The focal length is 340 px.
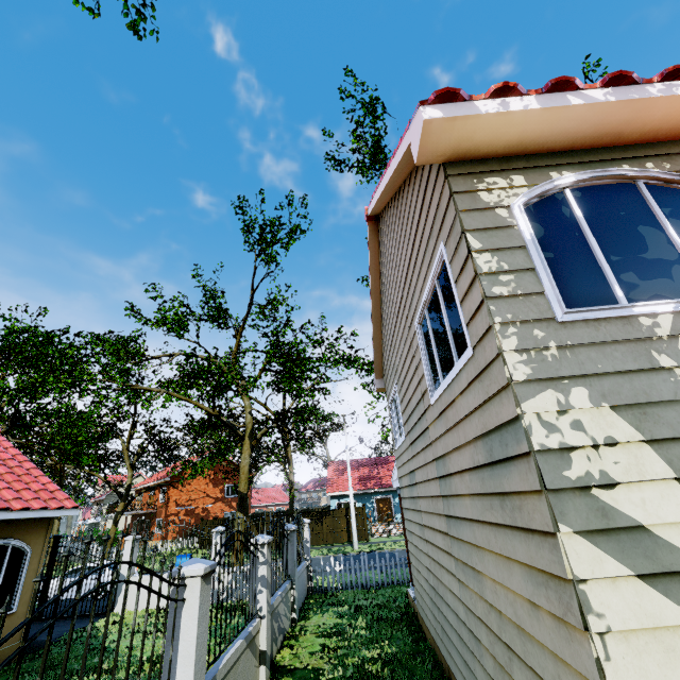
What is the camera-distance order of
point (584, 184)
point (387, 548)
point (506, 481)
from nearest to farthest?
point (506, 481) → point (584, 184) → point (387, 548)

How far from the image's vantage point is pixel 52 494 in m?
9.88

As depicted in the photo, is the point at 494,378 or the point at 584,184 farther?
the point at 584,184

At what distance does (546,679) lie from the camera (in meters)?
2.44

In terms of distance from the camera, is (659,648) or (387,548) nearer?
(659,648)

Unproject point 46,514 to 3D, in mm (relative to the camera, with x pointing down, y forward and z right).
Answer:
(4651, 9047, -7817)

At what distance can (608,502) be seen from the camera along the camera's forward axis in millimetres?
2213

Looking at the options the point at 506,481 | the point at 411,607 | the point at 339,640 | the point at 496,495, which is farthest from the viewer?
the point at 411,607

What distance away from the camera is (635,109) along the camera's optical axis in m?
3.28

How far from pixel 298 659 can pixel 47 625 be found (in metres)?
6.90

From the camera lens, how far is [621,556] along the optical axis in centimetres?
208

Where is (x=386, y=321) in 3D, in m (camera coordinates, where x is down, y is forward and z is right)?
(-0.50, 9.06, 1.23)

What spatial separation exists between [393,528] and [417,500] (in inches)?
1002

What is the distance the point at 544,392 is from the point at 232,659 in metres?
5.85

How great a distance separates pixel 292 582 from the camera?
31.4ft

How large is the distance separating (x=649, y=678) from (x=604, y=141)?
441 cm

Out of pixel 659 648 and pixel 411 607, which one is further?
pixel 411 607

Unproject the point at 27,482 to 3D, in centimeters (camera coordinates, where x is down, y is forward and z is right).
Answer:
(401, 955, -879)

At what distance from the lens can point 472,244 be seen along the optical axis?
3137 millimetres

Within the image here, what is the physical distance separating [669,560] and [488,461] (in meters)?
1.26

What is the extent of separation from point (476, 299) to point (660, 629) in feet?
7.81

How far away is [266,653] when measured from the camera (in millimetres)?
6297

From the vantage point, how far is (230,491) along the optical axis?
1619 inches
